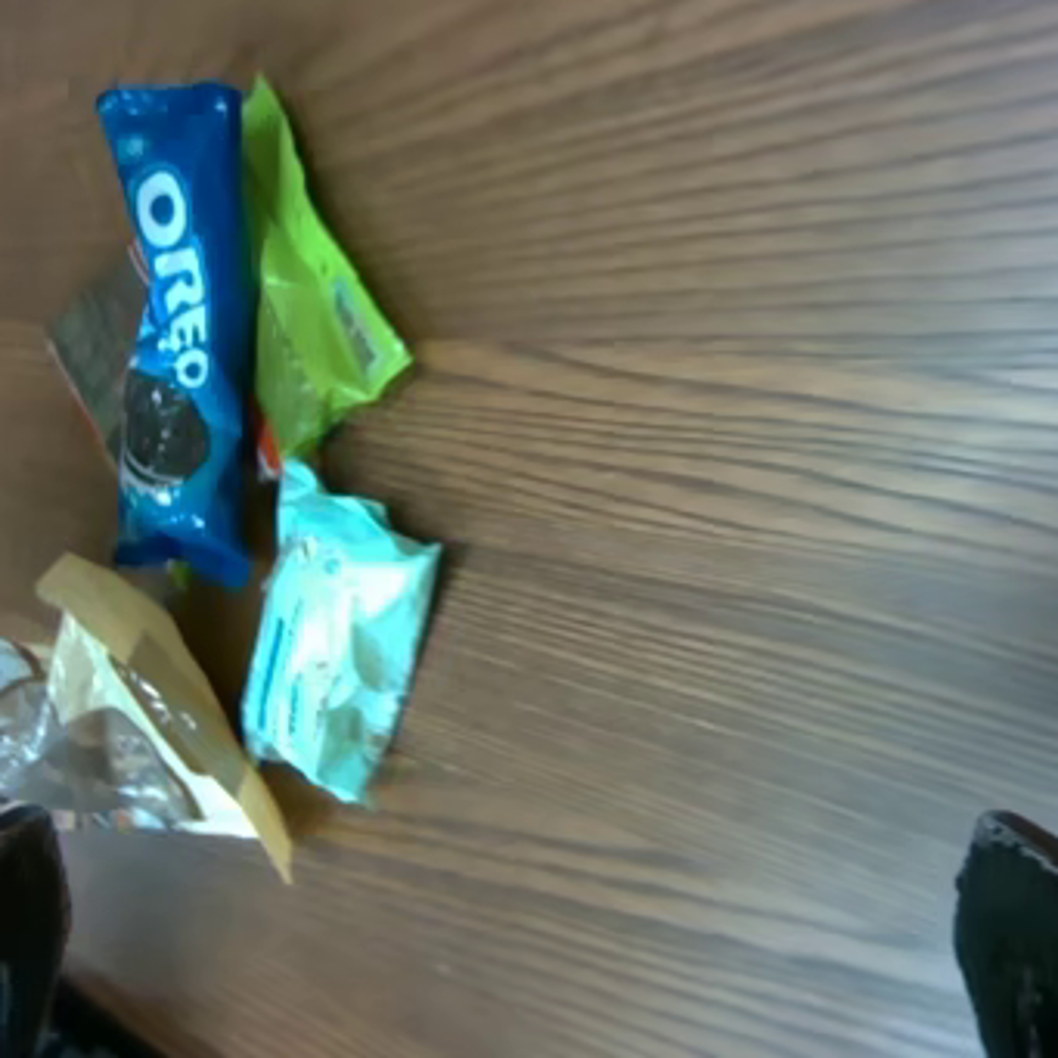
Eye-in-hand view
<question>If I'm looking through this camera, how far away is the packet at (345, 609)?</question>
<answer>375mm.</answer>
<question>Across, is the packet at (345, 609) bigger than 150mm? Write 1 for yes and 0 for no.</question>
<answer>0</answer>
<question>What is the length of the packet at (345, 609) at its widest or tallest, whichever is longer?</question>
<answer>109mm.</answer>
